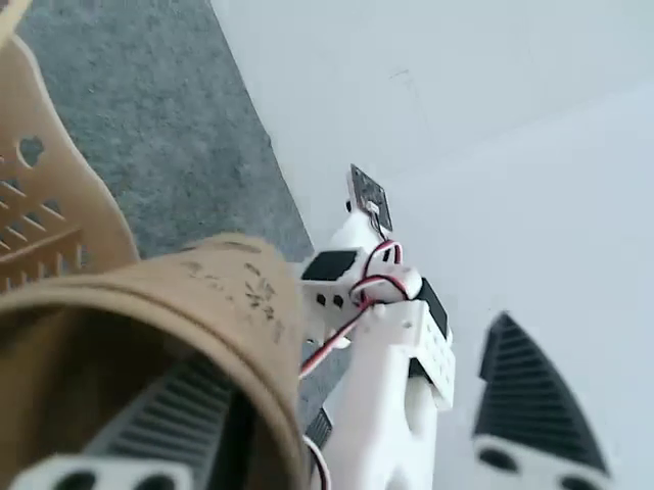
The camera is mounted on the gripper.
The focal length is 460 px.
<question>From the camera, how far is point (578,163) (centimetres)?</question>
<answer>60.1 centimetres.</answer>
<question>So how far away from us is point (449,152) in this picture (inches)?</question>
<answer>25.5 inches.</answer>
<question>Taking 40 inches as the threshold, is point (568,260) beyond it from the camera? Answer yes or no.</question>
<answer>No.</answer>
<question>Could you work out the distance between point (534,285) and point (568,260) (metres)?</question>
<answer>0.053 metres.</answer>
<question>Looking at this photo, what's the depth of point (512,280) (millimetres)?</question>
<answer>642 millimetres.</answer>
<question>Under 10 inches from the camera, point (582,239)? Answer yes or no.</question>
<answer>No.</answer>
